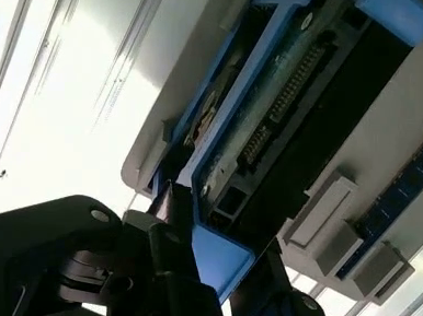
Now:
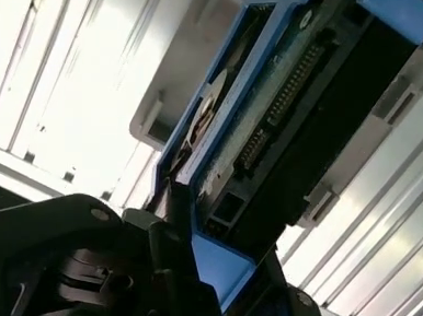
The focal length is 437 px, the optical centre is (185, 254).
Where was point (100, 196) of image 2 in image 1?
hidden
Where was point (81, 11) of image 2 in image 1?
[50, 8]
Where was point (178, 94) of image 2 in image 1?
hidden
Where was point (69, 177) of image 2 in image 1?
hidden
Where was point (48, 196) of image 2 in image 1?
hidden
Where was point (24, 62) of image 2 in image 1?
out of view
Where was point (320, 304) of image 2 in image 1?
out of view
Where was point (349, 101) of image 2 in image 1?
on the gripper
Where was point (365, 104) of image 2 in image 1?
on the gripper
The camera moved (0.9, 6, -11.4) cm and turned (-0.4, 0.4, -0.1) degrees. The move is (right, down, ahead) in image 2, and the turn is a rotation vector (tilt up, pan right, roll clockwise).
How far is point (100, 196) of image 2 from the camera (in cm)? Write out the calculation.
Match in image 1: hidden, so can't triangulate
Estimated depth ≈ 43.2 cm
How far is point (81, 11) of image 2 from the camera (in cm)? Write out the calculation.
Match in image 1: (50, 8)
Lens distortion: too large to triangulate
Estimated depth ≈ 34.9 cm
